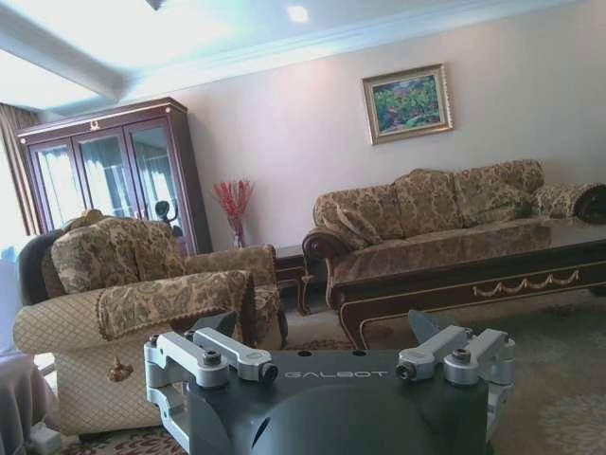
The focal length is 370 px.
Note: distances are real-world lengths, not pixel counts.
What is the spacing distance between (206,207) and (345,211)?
5.229 ft

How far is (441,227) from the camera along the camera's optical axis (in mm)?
3298

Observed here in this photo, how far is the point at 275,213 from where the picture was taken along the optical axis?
3754 millimetres

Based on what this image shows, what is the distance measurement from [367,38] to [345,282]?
2835 mm

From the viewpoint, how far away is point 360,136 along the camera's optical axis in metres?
3.635

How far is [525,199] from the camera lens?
121.70 inches

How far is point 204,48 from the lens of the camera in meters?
3.454

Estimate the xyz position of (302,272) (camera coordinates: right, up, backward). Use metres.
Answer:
(-0.018, -0.312, -2.948)

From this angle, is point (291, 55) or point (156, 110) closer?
point (156, 110)

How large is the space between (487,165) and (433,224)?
0.861 meters

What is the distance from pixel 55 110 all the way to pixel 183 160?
1595 millimetres

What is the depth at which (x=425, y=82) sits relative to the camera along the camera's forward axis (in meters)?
3.535

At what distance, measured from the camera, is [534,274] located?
1623 mm

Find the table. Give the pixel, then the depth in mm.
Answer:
[473,281], 1645 mm

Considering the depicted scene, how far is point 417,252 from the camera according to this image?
209.4 cm

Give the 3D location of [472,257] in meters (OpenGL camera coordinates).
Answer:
(0.755, -0.110, -1.679)

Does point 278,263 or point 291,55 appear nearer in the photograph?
point 278,263

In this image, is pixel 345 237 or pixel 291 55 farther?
pixel 291 55
